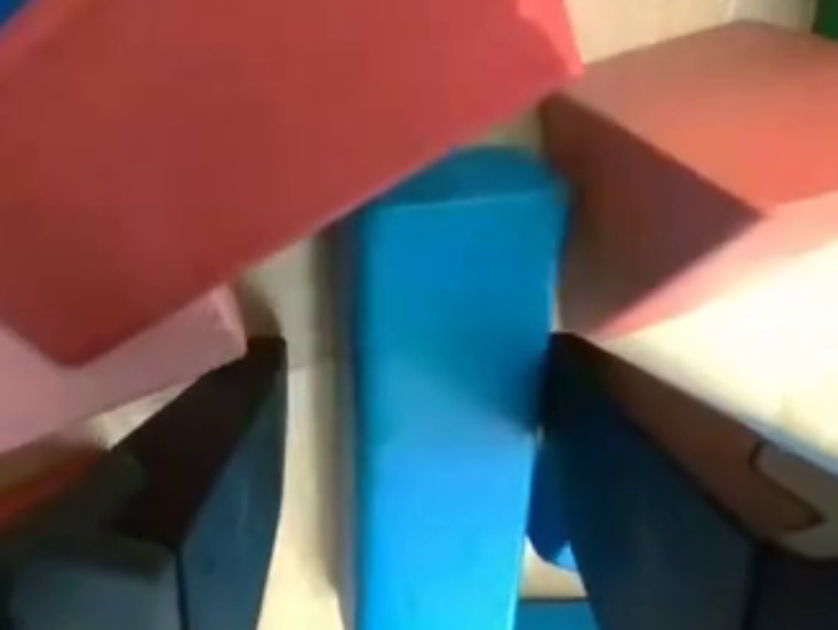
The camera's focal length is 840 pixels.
For alignment with the red block near column 224, row 88, how should the TCP move across and up or down in its own frame? (in cm) -> left 1.9, then up 4.2
How far are the fingers' ends from the blue bar near column 440, row 412? (in cm) Leave out the unit. -> 0.9
